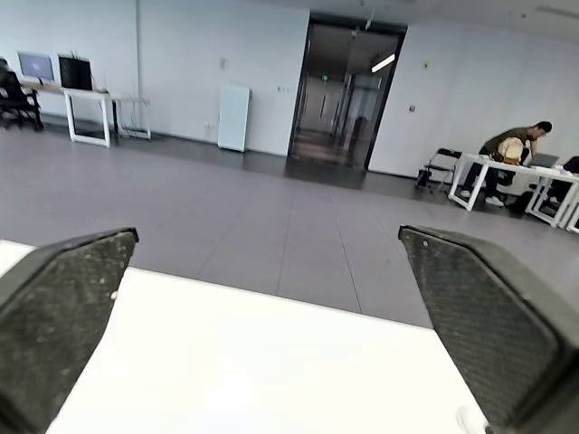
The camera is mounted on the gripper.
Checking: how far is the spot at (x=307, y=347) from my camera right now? Estimated at 34.4 cm.
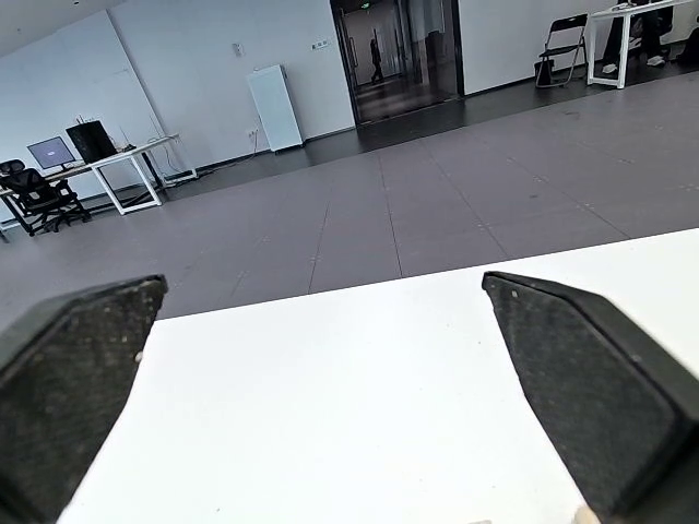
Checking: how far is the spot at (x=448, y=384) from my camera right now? Estimated at 24.8 cm.
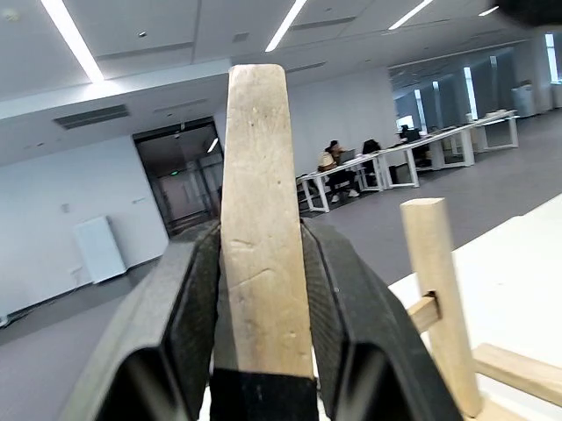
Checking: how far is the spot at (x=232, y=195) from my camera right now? Estimated at 9.4 cm.
